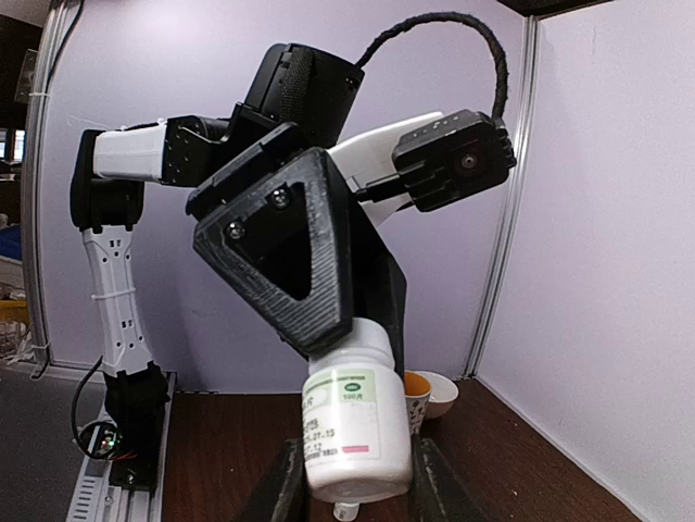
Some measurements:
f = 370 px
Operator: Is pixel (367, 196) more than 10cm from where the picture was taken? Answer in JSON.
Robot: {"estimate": true}
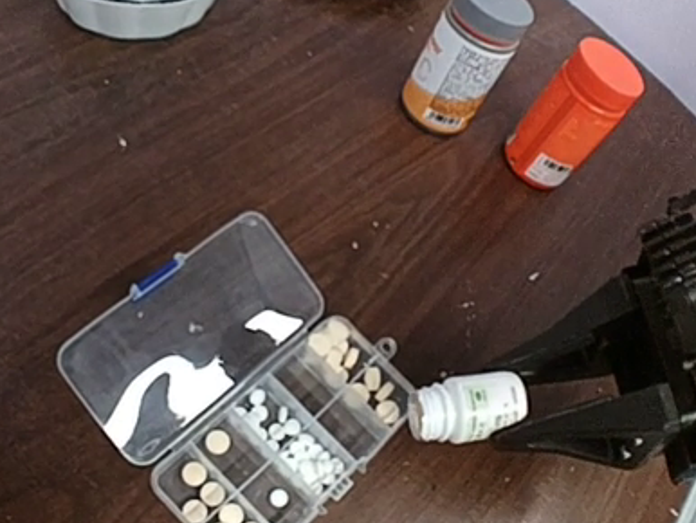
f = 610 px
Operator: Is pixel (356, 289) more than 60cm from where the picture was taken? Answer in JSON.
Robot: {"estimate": false}
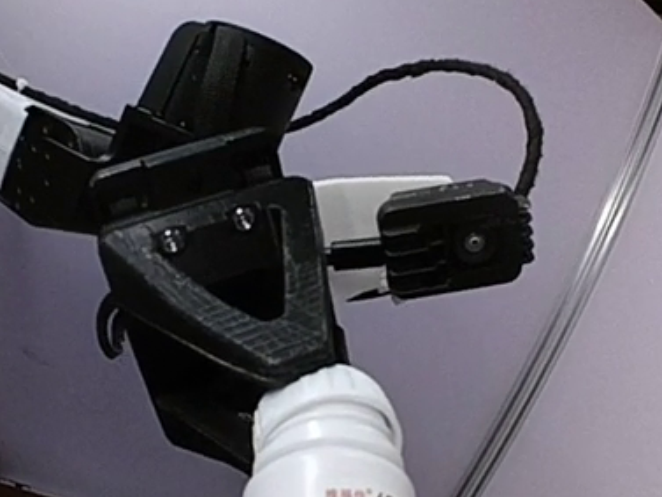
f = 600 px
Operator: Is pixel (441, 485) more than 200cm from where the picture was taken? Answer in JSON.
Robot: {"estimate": false}
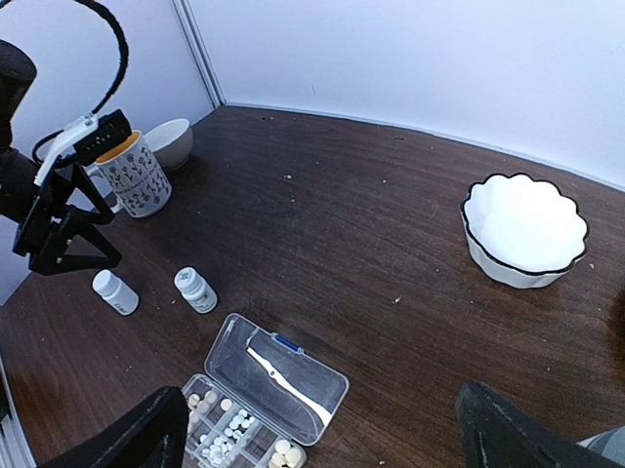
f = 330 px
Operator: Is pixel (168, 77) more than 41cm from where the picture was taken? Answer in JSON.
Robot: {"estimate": true}
